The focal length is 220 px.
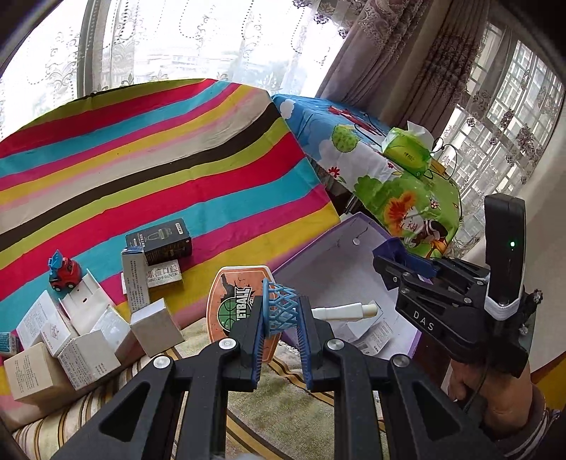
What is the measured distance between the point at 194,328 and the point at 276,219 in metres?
0.232

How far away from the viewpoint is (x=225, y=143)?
46.3cm

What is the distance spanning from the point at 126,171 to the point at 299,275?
1.386 feet

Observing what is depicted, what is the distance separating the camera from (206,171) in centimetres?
41.1

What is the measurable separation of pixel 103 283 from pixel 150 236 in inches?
3.81

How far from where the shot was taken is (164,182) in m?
0.362

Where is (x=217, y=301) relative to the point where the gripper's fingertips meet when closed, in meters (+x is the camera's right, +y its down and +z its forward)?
(-0.040, 0.003, 0.007)

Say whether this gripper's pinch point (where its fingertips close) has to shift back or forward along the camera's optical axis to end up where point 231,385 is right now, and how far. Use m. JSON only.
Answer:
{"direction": "back", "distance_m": 0.067}

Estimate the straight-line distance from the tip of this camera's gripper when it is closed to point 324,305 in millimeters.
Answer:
310

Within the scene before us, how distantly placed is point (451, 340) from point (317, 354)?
9.5 centimetres

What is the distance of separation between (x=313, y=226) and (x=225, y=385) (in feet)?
1.146

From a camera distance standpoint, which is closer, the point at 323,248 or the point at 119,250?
the point at 119,250

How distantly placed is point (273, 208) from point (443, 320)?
13.07 inches

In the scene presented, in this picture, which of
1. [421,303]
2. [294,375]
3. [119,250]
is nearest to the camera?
[421,303]

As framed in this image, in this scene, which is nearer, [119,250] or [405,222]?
[119,250]

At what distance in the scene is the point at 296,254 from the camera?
1.069ft

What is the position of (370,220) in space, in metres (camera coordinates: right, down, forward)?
(0.198, -0.053, 0.445)

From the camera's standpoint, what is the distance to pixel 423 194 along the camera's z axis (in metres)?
0.442

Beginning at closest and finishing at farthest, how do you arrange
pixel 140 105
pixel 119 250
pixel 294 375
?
pixel 294 375, pixel 119 250, pixel 140 105

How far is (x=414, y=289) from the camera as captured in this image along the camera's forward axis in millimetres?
149

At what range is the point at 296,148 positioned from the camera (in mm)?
437

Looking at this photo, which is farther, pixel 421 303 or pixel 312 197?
pixel 312 197

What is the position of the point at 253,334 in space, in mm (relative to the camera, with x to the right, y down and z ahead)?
(-10, 37, 84)

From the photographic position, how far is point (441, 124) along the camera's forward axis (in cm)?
92.4

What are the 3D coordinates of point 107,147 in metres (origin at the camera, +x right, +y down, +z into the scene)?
(-0.423, -0.240, 0.372)

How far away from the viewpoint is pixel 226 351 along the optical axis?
0.071 m

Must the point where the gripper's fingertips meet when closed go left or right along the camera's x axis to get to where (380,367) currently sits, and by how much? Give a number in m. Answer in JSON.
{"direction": "right", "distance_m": 0.038}
